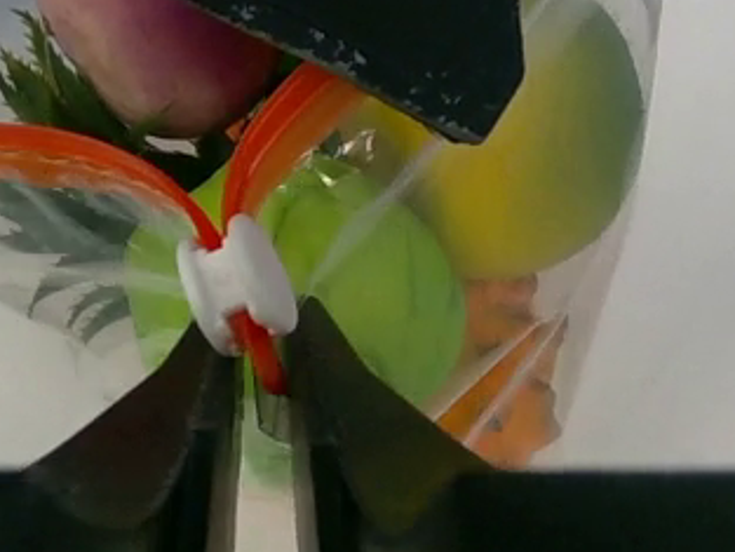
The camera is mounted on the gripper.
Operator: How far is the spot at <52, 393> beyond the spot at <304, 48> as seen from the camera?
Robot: 9.1 in
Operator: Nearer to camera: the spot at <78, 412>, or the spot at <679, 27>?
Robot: the spot at <78, 412>
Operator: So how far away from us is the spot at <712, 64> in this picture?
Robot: 16.2 in
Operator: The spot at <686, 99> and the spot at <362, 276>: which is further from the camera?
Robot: the spot at <686, 99>
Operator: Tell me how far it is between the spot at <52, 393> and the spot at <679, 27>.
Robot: 12.2 in
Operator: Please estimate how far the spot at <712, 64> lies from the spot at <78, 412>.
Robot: 12.0 in
